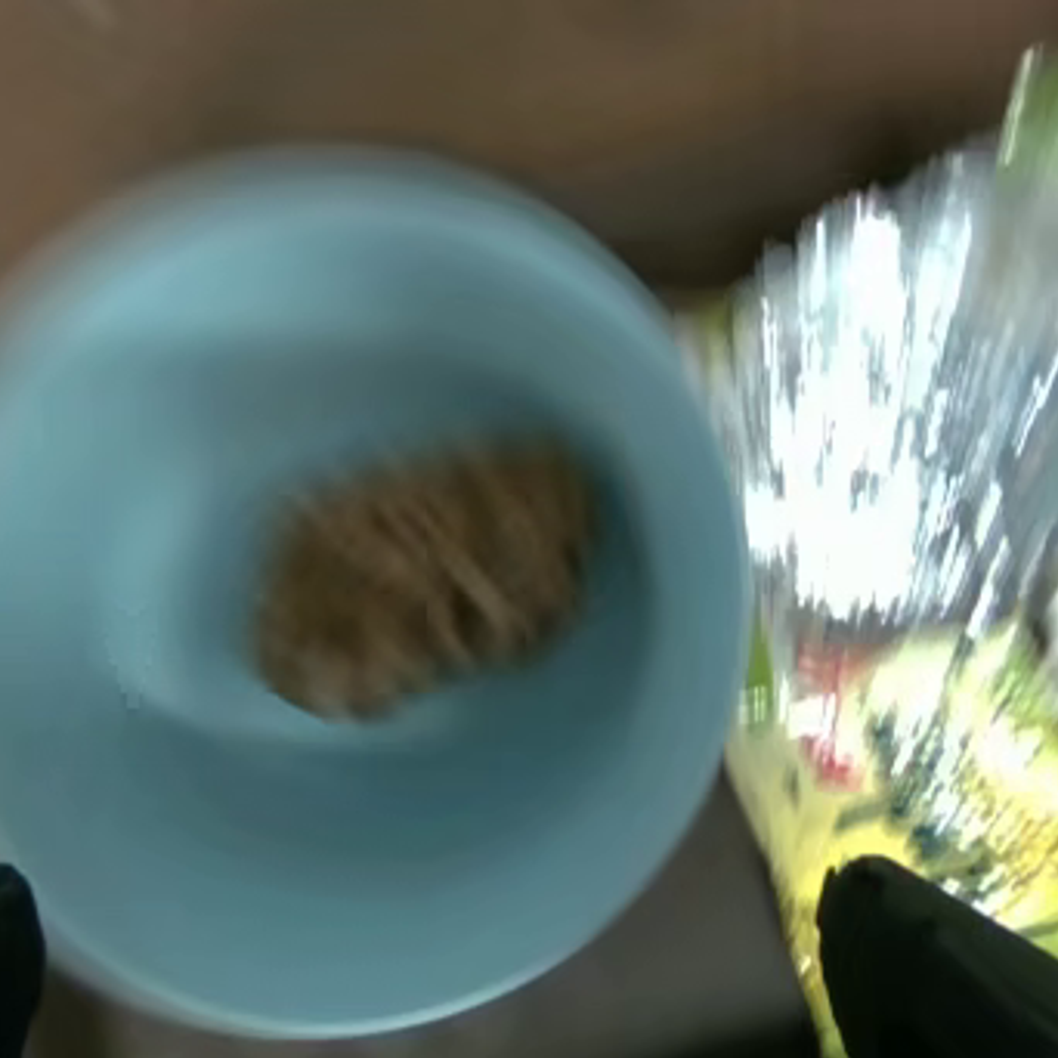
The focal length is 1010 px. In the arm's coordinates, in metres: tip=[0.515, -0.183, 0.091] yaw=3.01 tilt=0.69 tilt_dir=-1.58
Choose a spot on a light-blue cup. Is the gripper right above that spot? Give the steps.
Light-blue cup: pixel (326, 310)
Spot straight below the gripper: (466, 867)
Gap right in the image ≈ -0.022 m
Gap up in the image ≈ 0.089 m
Image right, in the arm's axes = (cos(yaw), sin(yaw)) = (cos(3.01), sin(3.01)) = (-0.991, 0.131)
Image up, in the arm's axes = (-sin(yaw), cos(yaw)) = (-0.131, -0.991)
Move = gap right × image right + gap up × image up = -0.022 × (-0.991, 0.131) + 0.089 × (-0.131, -0.991) = (0.010, -0.091) m
Target = tip + move = (0.515, -0.183) + (0.010, -0.091) = (0.525, -0.274) m
Length of the move = √(0.010² + (-0.091)²) = 0.092 m
Lined up (within 0.02 m)? 0.092 ≥ 0.02, so no
